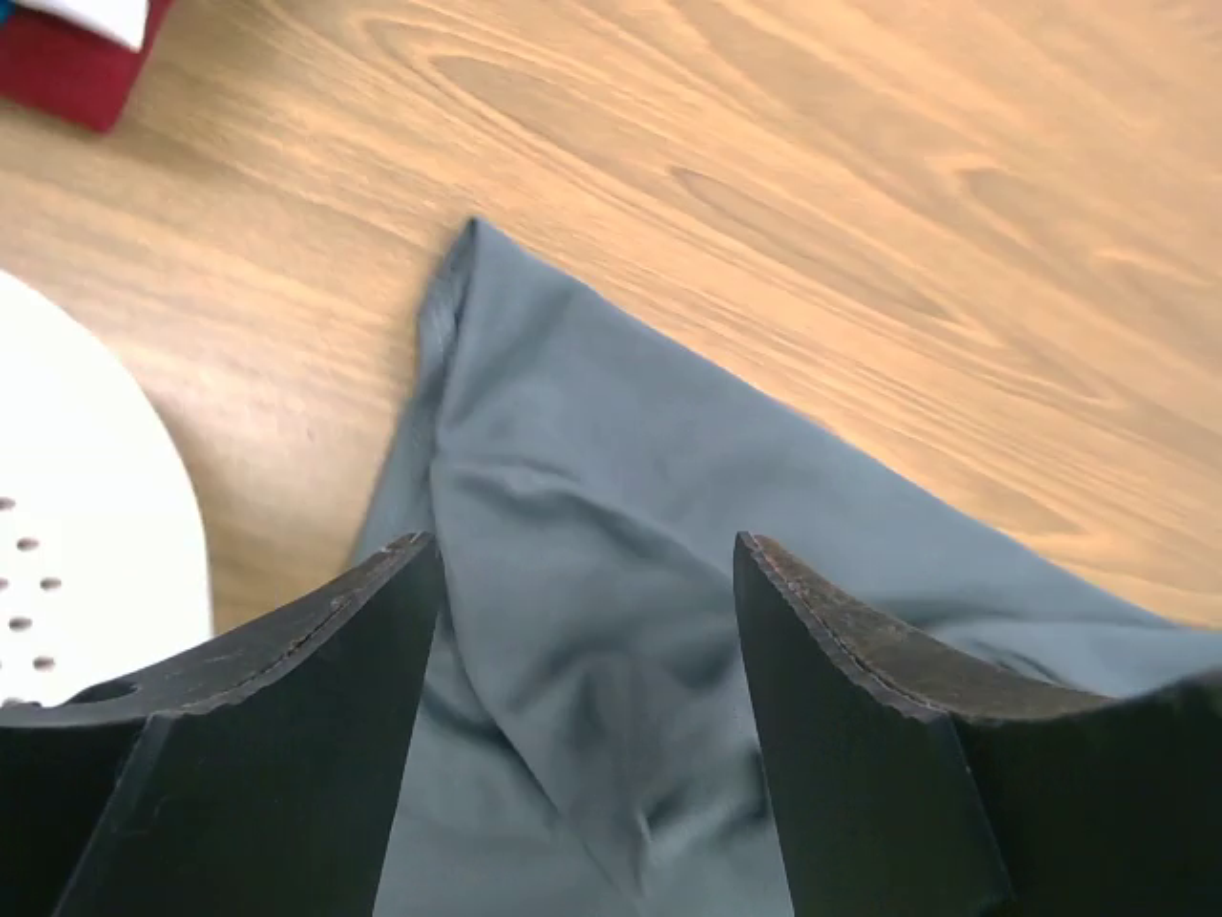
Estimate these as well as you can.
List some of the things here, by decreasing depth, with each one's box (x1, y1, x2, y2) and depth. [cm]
gray cloth: [359, 222, 1222, 917], 25.9 cm
dark red object: [0, 0, 172, 132], 20.2 cm

